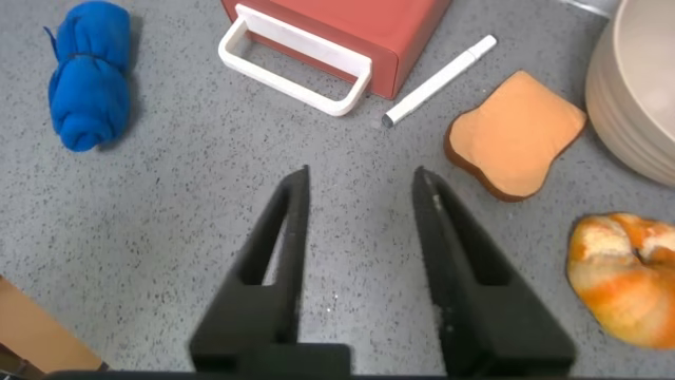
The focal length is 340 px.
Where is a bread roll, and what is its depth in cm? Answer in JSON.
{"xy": [624, 276], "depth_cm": 25.5}
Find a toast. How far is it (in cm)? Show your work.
Location: (515, 133)
Endpoints: (476, 108), (552, 163)
Size in pixels = √((552 − 476)² + (163 − 108)²) = 94 px
Real size ≈ 8.3 cm
Distance from the camera = focal length × real size / size in pixels = 340 × 8.3 / 94 = 30.0 cm
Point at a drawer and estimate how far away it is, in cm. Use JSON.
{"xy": [338, 25], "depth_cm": 28.9}
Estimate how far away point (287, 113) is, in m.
0.359
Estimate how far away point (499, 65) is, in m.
0.356
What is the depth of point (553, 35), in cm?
36.2
